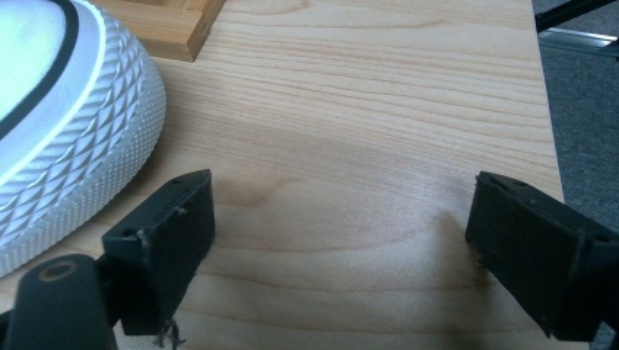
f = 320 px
What's the depth of pixel x=475, y=270 in this frame in inches? Roughly is fine. Just the number.
4
Please give distance of pixel x=69, y=19 from the pale wooden tabletop at pixel x=380, y=110. Give it in inches. Roughly is fine. Just the number.
4
camera to the sneaker at pixel x=81, y=139 distance pls
Give it in inches. Roughly is fine. Just the number.
3
what's the gap in depth from pixel x=397, y=215 to the wooden shoe rack at pixel x=171, y=25
Give it in inches. Roughly is fine. Just the number.
1
What's the distance to the pale wooden tabletop at pixel x=380, y=110 from the camera position in inches? Roughly is fine. Just the number.
5
does pixel x=336, y=187 sit further than 9.7 inches away from the lens
No
Straight-line distance, the sneaker at pixel x=81, y=139 to the wooden shoe rack at pixel x=171, y=25 in inches? Roughly is fine. Just the number.
3
